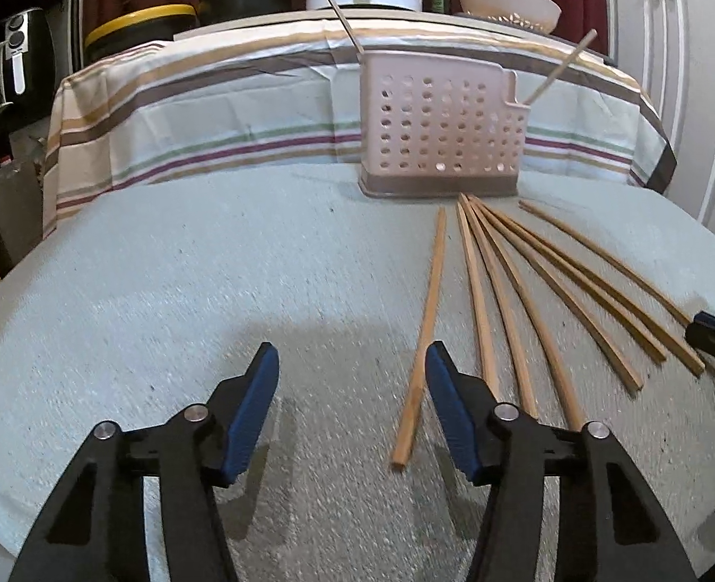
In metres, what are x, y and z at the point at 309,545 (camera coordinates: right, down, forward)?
(-0.016, 0.090, 0.088)

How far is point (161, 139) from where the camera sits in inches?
17.56

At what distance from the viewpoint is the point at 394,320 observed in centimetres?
17.9

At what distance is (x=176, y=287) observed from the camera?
0.659 ft

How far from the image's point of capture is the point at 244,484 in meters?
0.10

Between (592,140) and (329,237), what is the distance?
565 mm

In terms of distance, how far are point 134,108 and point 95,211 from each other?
0.23 m

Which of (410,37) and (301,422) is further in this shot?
(410,37)

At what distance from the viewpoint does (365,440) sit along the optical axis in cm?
12.4

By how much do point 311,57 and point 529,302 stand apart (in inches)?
17.69

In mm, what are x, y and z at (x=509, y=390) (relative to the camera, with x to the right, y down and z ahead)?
(72, 48, 139)

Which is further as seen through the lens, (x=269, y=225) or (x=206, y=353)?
(x=269, y=225)

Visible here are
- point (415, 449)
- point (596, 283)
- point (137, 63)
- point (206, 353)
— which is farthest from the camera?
point (137, 63)

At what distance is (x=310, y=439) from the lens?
12.3cm

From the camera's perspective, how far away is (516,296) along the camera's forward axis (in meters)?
0.19

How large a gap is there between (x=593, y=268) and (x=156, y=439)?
290 millimetres

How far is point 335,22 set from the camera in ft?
1.29

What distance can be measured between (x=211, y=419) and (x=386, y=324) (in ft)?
0.38

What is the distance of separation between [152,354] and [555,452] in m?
0.18

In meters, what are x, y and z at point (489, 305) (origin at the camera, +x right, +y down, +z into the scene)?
(0.080, 0.010, 0.187)

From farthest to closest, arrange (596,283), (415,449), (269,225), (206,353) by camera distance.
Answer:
1. (269,225)
2. (596,283)
3. (206,353)
4. (415,449)

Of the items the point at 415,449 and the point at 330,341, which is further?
the point at 330,341

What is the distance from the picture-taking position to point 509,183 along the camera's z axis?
332 mm
